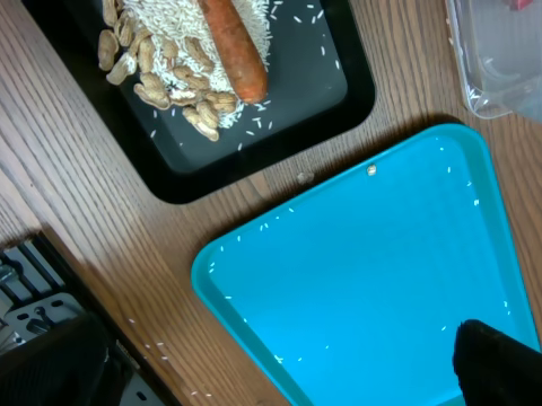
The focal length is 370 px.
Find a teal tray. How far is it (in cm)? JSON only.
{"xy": [393, 271], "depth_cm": 39.0}
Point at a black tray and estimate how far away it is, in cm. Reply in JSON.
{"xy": [291, 124], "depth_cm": 30.8}
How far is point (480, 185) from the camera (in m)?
0.349
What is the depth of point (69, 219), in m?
0.323
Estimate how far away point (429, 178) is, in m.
0.345
